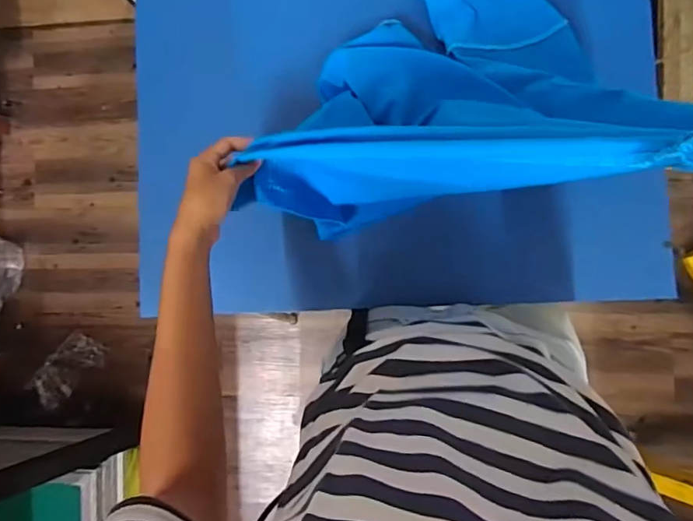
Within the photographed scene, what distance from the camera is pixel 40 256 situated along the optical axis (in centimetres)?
155.2

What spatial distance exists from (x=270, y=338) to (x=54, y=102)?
0.999 metres

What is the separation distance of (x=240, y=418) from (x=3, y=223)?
38.23 inches

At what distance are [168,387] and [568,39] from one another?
61.4 centimetres

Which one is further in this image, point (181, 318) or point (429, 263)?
point (429, 263)

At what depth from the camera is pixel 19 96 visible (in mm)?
1560

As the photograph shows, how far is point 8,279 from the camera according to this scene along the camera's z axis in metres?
1.564

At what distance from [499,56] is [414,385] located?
43.3cm

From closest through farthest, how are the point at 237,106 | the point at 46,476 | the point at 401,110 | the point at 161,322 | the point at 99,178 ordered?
the point at 161,322
the point at 401,110
the point at 237,106
the point at 46,476
the point at 99,178

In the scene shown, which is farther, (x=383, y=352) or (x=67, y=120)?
(x=67, y=120)

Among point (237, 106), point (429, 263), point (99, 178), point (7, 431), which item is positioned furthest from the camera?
point (99, 178)

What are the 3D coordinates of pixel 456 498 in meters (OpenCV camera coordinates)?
(0.061, 0.131, 0.298)

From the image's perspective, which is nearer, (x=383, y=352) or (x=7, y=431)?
(x=383, y=352)

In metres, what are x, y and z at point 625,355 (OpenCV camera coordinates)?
(0.729, 0.245, 1.400)

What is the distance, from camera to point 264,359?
59.10 inches

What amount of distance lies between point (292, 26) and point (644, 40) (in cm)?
46.6

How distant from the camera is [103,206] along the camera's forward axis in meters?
1.587

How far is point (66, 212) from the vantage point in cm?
154.9

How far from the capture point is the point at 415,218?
2.238 ft

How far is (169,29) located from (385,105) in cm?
33.4

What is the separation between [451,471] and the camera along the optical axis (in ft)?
1.053

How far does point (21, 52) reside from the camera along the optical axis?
1.572 m

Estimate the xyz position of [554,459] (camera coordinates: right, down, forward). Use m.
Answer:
(0.136, 0.130, 0.355)
